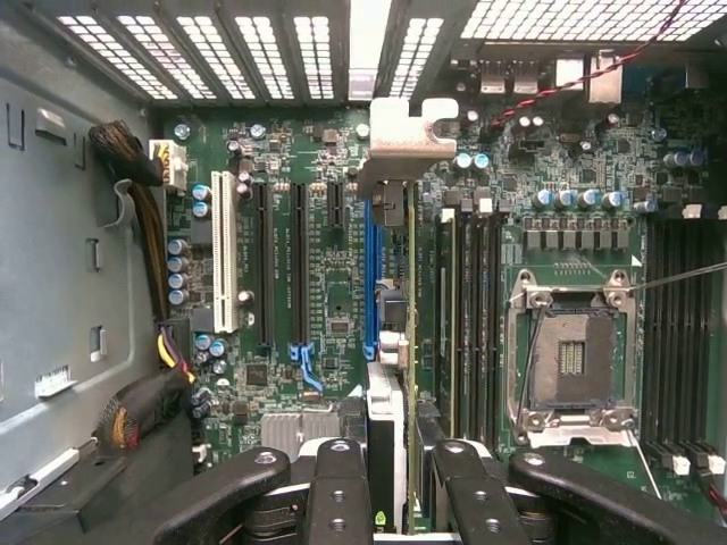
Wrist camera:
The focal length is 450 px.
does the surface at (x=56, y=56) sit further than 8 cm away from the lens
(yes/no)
yes
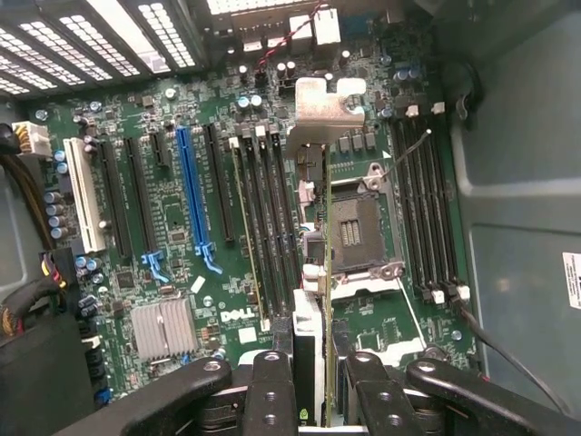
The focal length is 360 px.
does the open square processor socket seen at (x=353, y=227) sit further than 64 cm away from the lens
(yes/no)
no
